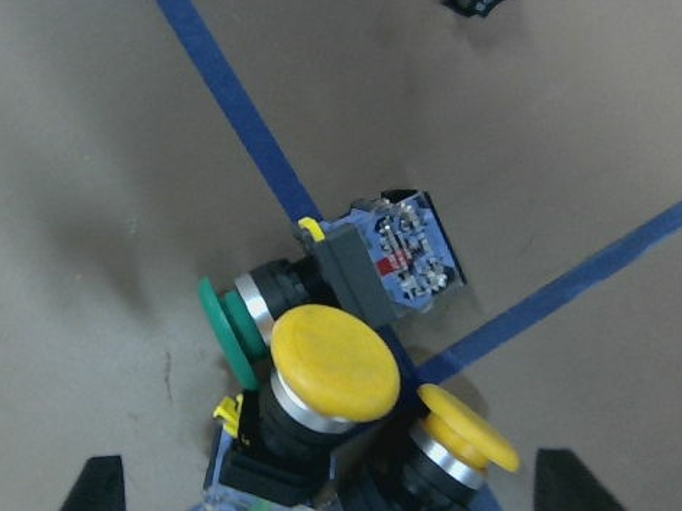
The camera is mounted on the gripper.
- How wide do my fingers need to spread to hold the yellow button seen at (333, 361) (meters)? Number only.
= 0.038
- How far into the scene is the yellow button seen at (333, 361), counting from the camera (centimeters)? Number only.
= 18.2
